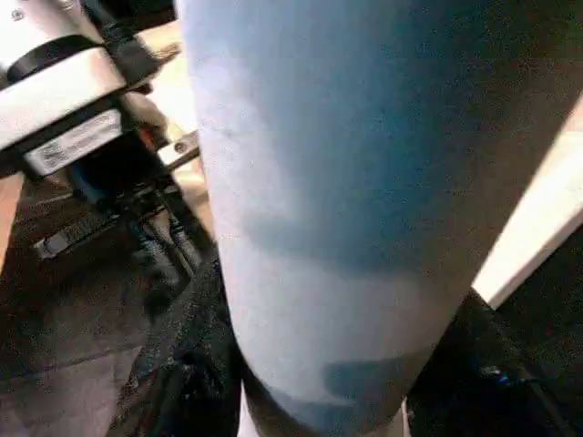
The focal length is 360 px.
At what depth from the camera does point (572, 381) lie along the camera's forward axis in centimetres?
21.7

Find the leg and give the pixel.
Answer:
(346,181)
